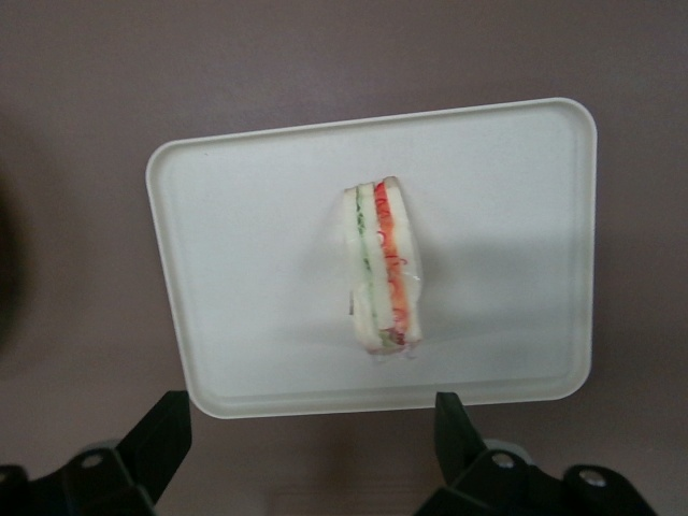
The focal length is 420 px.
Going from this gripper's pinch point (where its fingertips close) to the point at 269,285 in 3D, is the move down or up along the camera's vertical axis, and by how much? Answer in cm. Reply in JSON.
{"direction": "up", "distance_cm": 3.2}

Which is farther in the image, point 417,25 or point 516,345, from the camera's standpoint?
point 516,345

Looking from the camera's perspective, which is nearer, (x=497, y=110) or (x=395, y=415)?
(x=497, y=110)

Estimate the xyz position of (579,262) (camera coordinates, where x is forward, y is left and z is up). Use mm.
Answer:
(363, -204, 1)

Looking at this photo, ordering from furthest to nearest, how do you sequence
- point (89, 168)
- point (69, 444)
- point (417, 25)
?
point (69, 444), point (89, 168), point (417, 25)

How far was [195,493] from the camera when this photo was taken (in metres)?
0.446

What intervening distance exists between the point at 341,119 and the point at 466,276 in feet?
0.573

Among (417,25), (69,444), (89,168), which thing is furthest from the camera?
(69,444)

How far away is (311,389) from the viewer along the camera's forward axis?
408mm

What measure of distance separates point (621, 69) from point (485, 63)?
10.6 centimetres

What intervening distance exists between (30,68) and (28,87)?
1.6cm

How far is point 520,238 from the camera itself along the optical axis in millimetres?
362

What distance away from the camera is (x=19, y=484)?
0.099 m

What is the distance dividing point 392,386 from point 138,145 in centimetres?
32.1

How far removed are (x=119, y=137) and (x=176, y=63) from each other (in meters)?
0.082

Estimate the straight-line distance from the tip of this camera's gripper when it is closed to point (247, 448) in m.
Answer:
0.313

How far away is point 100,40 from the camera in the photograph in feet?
1.147

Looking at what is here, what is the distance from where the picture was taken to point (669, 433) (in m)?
0.393

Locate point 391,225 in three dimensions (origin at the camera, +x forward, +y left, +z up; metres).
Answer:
(0.330, -0.036, 0.030)

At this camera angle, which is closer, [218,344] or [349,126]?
[349,126]

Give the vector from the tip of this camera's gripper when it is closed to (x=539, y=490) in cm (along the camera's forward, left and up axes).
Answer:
(-6.4, -5.8, -0.2)

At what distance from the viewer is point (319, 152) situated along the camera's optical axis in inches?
14.07

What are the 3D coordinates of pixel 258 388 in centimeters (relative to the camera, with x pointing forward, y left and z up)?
(41.2, 8.7, -12.3)

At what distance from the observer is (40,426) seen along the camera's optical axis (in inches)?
17.32

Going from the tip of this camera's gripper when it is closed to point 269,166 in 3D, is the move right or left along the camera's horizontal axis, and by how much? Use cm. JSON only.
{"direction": "left", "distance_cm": 5.5}

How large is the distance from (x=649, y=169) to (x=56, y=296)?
0.549 metres

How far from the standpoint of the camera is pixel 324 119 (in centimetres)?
35.1
